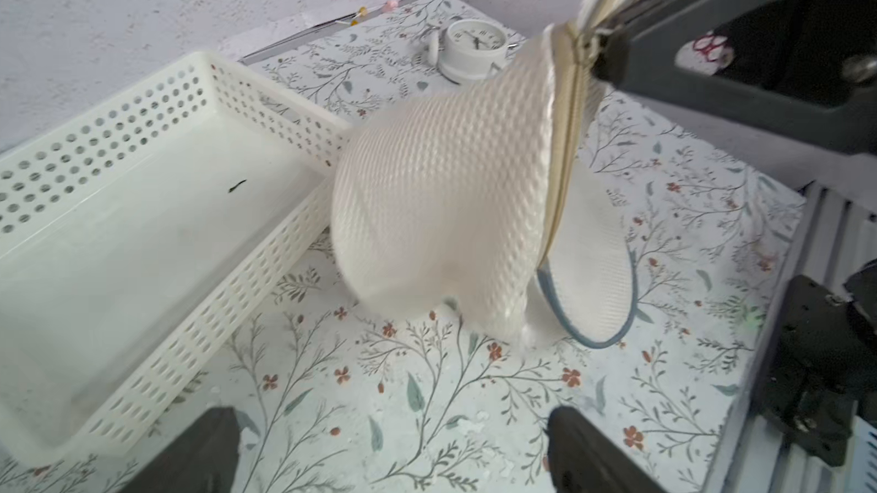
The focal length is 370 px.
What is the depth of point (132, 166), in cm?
42.2
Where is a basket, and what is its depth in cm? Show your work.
Position in the image: (83, 264)
Endpoints: (40, 138), (225, 338)
Apparent span = √((225 - 40)² + (338 - 138)²) = 272 px
True span ≈ 26.1 cm
Distance = focal length · true span / apparent span = 370 · 26.1 / 272 = 35.5 cm
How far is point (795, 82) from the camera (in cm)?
11.5
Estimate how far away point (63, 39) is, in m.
0.450
